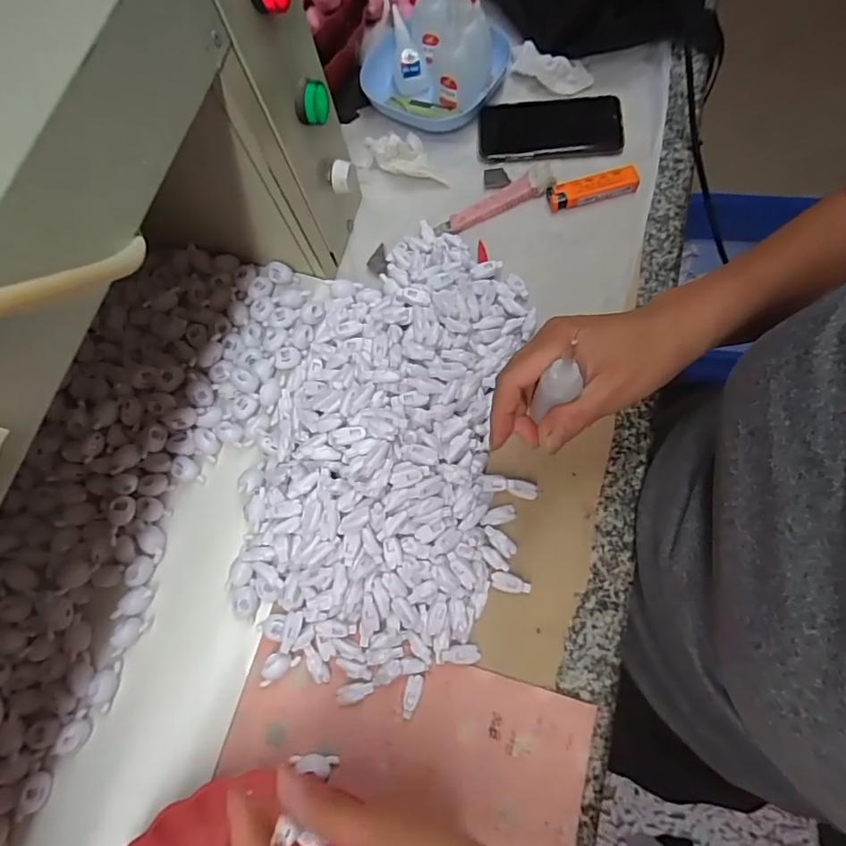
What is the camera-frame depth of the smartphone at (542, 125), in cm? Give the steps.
Edge pixels: (478, 133), (623, 124)
Actual size parallel to the image plane ≈ 14.3 cm
Apparent size = √((623 - 478)² + (133 - 124)²) = 145 px
Focal length ≈ 510 px
Depth = focal length · actual size / apparent size = 510 · 14.3 / 145 = 50.3 cm
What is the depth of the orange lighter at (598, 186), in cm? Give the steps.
Edge pixels: (546, 200), (638, 175)
Actual size parallel to the image plane ≈ 8.9 cm
Apparent size = √((638 - 546)² + (200 - 175)²) = 95 px
Depth = focal length · actual size / apparent size = 510 · 8.9 / 95 = 47.8 cm
